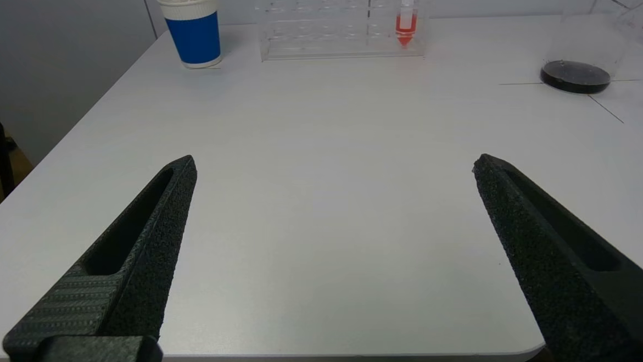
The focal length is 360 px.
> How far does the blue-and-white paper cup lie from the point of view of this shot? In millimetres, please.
I'd say 465 millimetres.
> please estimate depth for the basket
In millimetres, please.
I don't see the basket anywhere in the frame.
